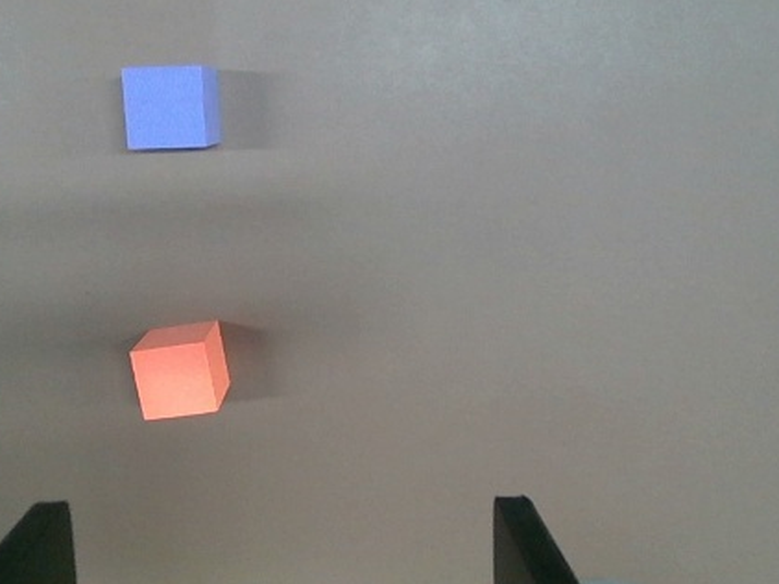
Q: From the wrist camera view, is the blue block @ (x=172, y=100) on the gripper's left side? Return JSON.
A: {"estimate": true}
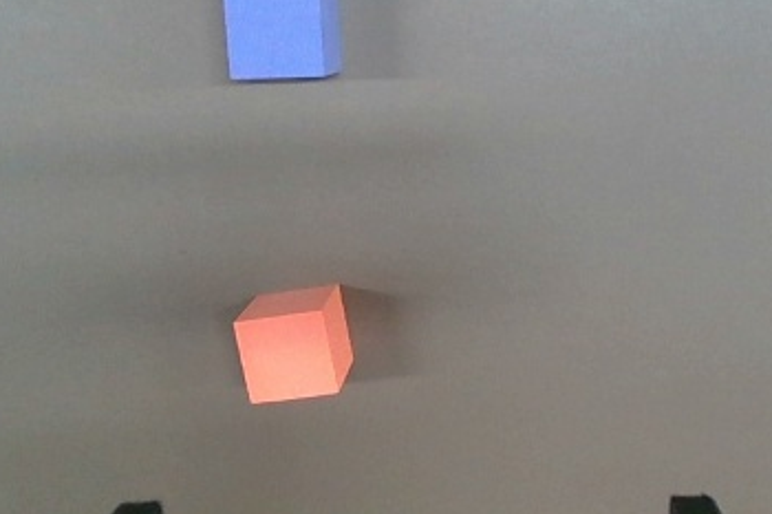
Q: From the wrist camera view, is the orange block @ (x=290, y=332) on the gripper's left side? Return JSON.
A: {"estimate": true}
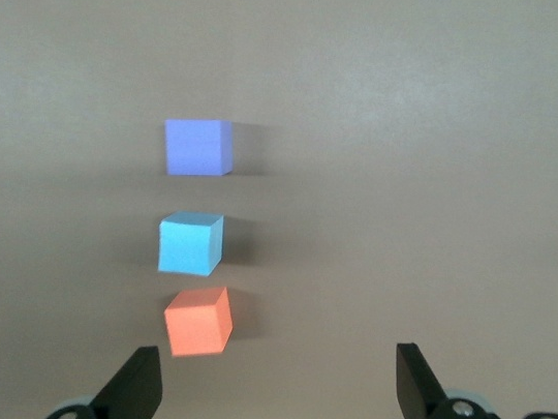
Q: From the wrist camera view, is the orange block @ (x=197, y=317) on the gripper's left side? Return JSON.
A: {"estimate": true}
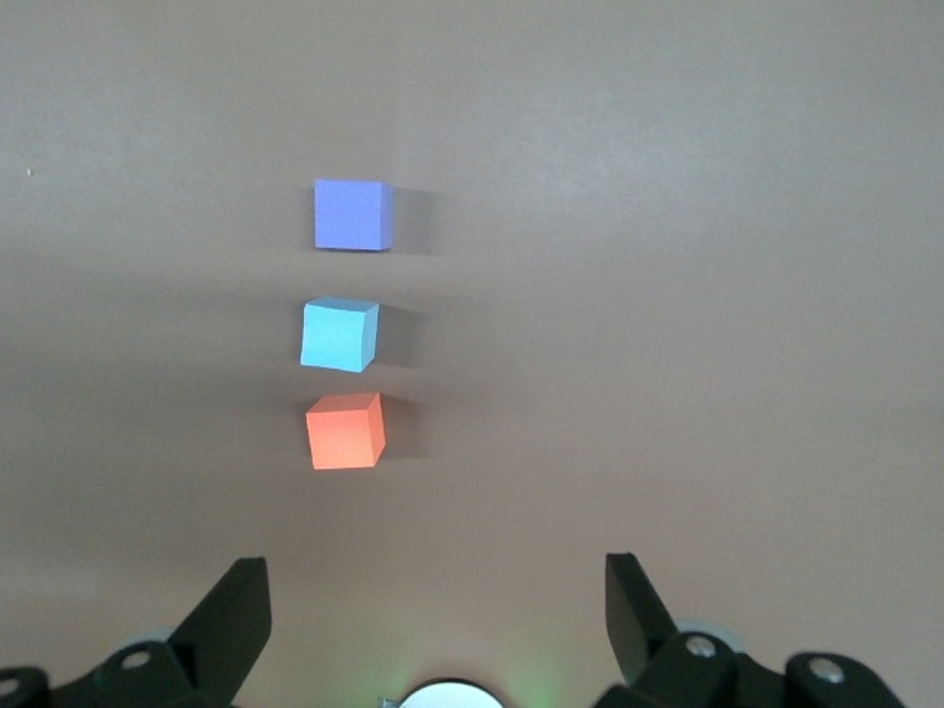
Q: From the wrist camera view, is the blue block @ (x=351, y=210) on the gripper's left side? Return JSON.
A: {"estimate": true}
